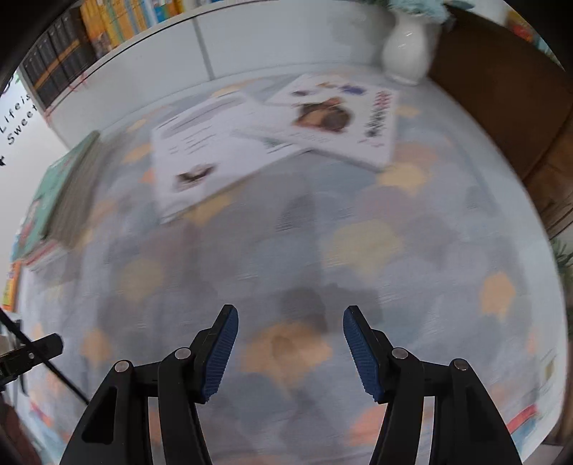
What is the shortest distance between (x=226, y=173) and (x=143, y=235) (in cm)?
9.8

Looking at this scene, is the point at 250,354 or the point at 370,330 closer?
the point at 370,330

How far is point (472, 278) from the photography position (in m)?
0.13

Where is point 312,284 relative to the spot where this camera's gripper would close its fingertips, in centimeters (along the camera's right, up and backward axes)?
(1.4, 1.5, -1.4)

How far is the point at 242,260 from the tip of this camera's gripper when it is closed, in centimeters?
5.1

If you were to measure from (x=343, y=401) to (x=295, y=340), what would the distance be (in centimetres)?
5.1

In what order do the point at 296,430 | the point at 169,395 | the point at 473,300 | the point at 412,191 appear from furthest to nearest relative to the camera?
1. the point at 412,191
2. the point at 473,300
3. the point at 296,430
4. the point at 169,395

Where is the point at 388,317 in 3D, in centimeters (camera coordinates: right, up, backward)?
(6.4, -4.2, -12.9)

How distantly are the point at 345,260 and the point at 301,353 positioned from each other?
0.222 feet

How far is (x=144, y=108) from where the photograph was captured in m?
0.34

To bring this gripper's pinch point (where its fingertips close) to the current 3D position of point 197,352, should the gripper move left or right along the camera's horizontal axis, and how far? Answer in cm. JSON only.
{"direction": "left", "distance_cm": 3.7}

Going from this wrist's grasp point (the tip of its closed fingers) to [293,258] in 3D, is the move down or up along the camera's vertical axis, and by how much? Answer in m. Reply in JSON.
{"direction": "up", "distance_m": 0.032}

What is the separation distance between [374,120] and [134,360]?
34.2cm

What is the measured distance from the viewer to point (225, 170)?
19.3cm

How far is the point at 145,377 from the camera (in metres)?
0.06

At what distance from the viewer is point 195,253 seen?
0.16 m

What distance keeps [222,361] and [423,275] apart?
0.14m

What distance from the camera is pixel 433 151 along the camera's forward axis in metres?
0.19

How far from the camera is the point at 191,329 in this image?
13.6 cm

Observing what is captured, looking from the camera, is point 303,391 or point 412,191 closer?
point 303,391

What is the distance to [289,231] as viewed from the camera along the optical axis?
0.526 ft

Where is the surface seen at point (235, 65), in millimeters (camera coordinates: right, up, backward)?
(-111, 392, -330)

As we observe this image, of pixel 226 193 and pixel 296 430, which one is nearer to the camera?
pixel 296 430

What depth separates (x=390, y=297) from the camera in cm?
13.5

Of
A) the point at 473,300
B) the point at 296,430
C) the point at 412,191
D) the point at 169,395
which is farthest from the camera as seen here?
the point at 412,191

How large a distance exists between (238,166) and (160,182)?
0.09 m

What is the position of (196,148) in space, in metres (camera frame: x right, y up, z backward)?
(-0.104, 0.118, -0.216)
